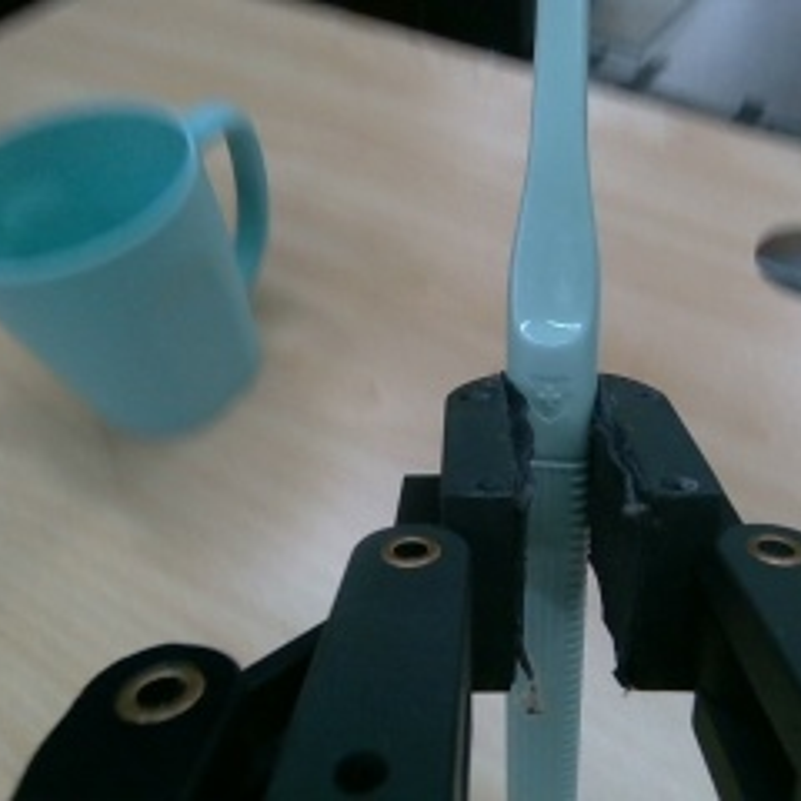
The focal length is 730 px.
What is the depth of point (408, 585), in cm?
6.5
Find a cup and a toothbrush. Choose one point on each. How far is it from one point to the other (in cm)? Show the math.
Cup: pixel (75, 225), depth ≈ 27.9 cm
Toothbrush: pixel (555, 278), depth ≈ 9.2 cm
Gap across the image ≈ 17.7 cm
Depth gap = 27.9 − 9.2 = 18.7 cm
Distance = √(gap across the image² + depth gap²) = √(17.7² + 18.7²) = 25.7 cm
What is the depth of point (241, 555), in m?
0.259
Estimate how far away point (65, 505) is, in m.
0.273
